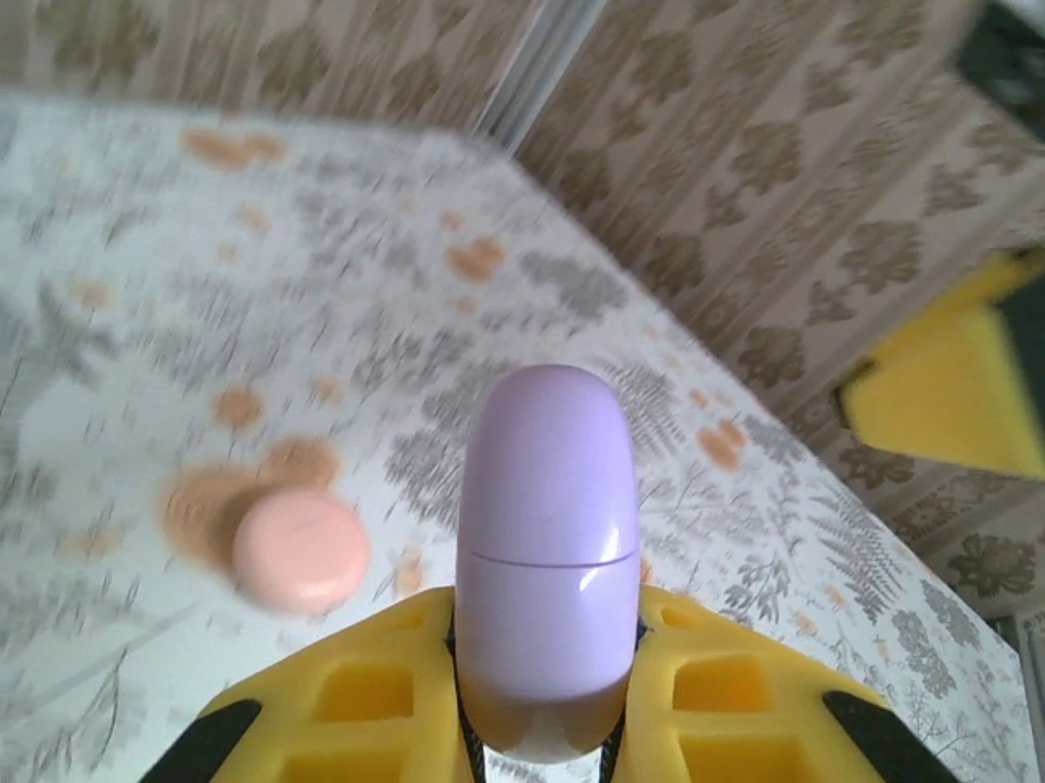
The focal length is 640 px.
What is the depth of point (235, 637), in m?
0.22
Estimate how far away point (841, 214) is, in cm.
58.7
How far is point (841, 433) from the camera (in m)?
0.64
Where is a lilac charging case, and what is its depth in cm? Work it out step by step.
Position in the image: (546, 612)
Endpoints: (458, 563), (639, 563)
Apparent size = 639 - 458 = 181 px
True size ~ 1.9 cm
Depth = focal length * true size / apparent size = 640 * 1.9 / 181 = 6.7 cm
